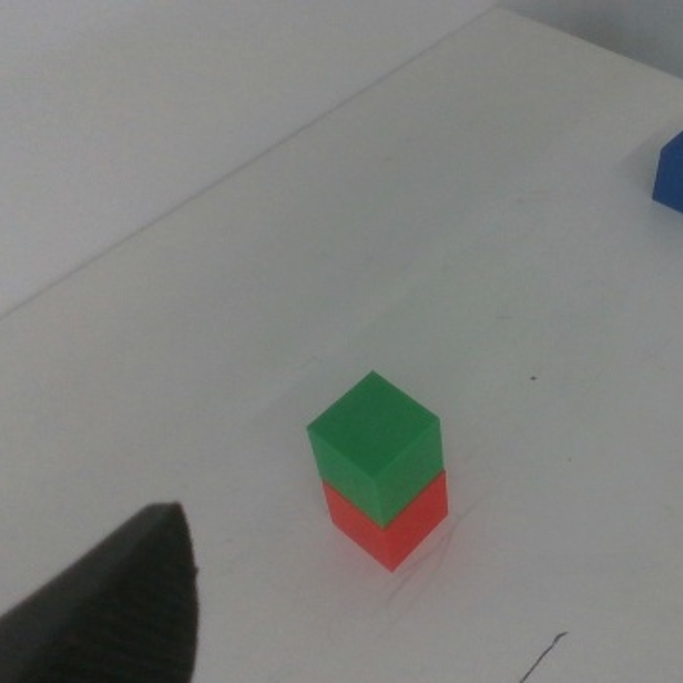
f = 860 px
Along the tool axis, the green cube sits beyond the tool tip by twelve inches.
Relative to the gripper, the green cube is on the left.
